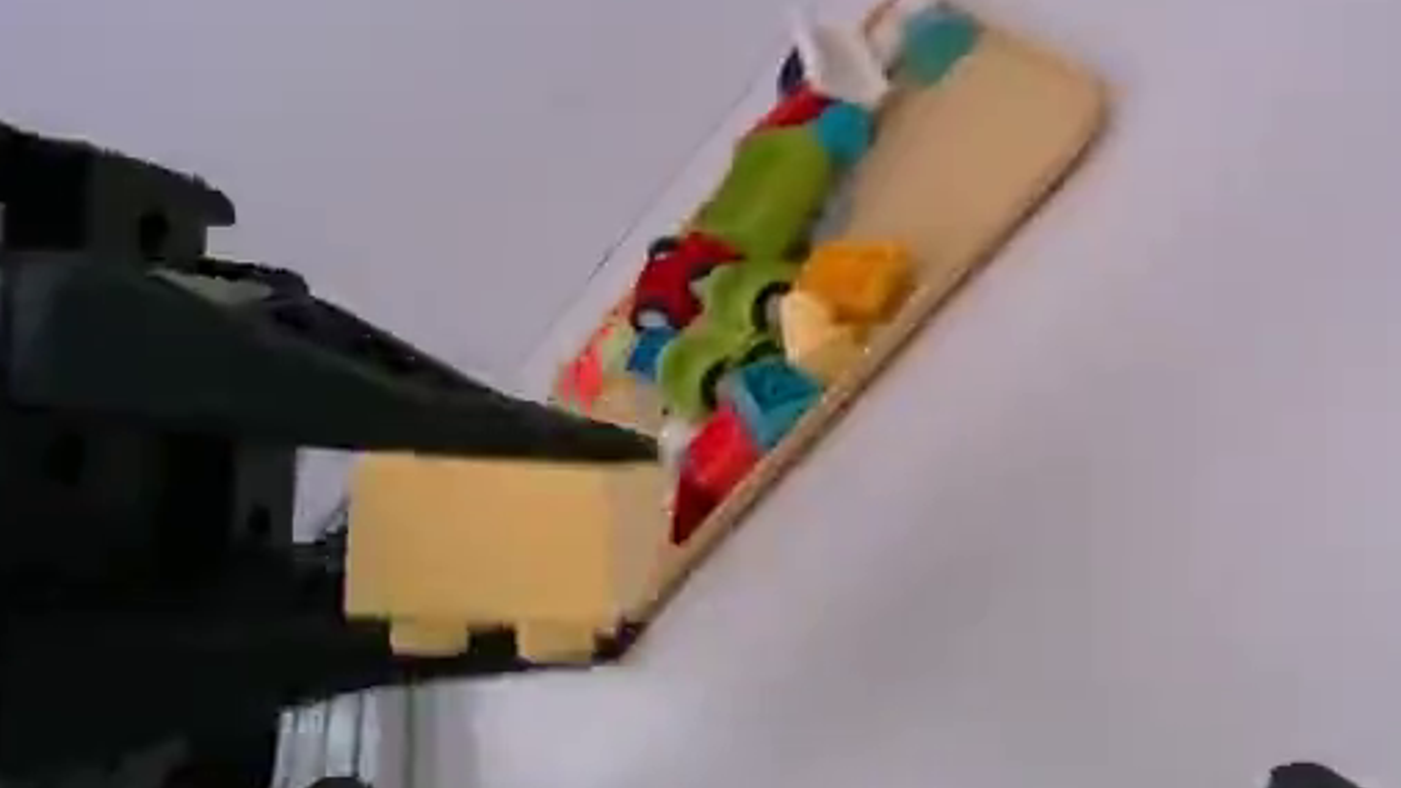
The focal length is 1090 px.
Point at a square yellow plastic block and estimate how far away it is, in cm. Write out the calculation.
Position in the image: (454, 540)
Edge pixels: (350, 537), (659, 547)
Size in pixels = sqrt((659 - 350)^2 + (547 - 537)^2) = 309 px
Physical size ≈ 3.9 cm
Depth = focal length * physical size / size in pixels = 1090 * 3.9 / 309 = 13.8 cm
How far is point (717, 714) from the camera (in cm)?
46.5
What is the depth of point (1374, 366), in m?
0.325
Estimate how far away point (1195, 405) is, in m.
0.366
